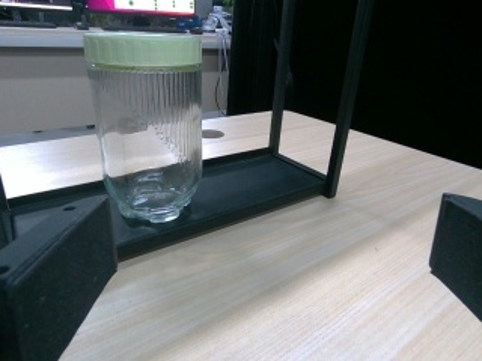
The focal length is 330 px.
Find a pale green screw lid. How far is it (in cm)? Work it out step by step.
Location: (119, 48)
Endpoints: (85, 50), (201, 50)
Apparent span = 201 - 85 = 116 px
Real span: about 7.3 cm
Depth = focal length * real span / apparent span = 330 * 7.3 / 116 = 20.8 cm
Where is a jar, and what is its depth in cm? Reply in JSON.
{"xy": [145, 65], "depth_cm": 20.1}
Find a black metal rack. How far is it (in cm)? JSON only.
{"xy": [255, 181], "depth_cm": 34.8}
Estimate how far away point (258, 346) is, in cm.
18.4
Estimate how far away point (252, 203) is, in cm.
29.6
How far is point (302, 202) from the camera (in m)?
0.344
